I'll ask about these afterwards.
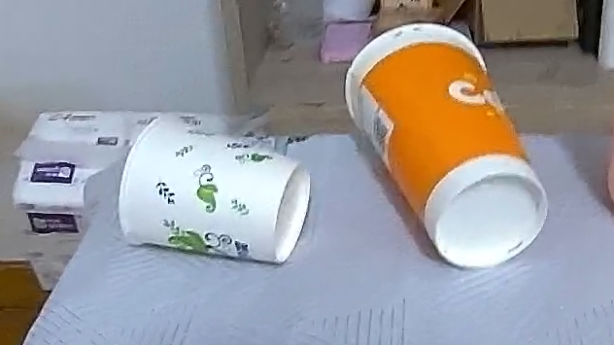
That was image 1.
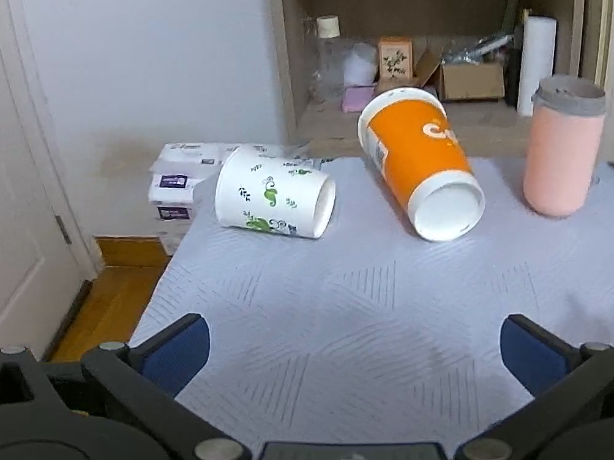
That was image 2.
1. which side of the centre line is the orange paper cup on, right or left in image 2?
Right
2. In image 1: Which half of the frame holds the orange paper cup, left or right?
Right
